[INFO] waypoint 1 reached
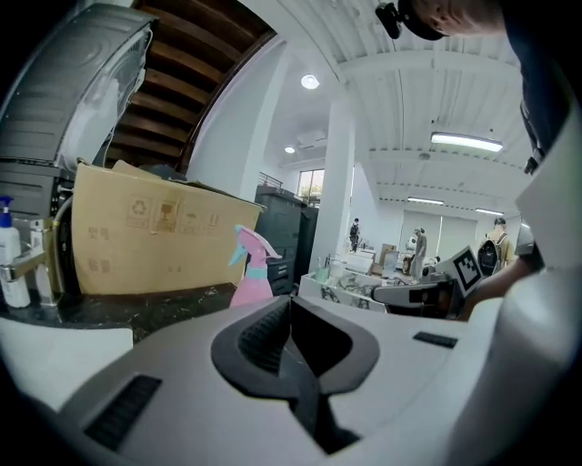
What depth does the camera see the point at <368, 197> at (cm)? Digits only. 431.1
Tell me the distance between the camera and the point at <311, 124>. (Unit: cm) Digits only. 414.0
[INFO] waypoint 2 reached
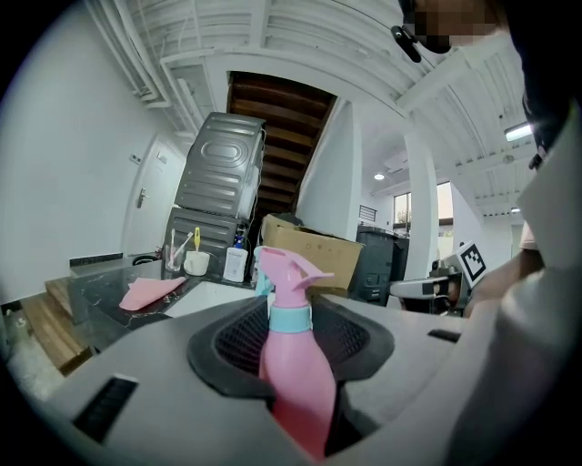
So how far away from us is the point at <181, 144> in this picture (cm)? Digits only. 188.1
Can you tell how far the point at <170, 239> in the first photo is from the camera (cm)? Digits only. 26.5
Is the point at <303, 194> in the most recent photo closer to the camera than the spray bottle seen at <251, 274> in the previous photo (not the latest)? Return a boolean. False
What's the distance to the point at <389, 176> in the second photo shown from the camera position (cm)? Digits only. 532.6
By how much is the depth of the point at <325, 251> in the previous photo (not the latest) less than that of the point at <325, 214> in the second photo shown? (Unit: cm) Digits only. 18.5
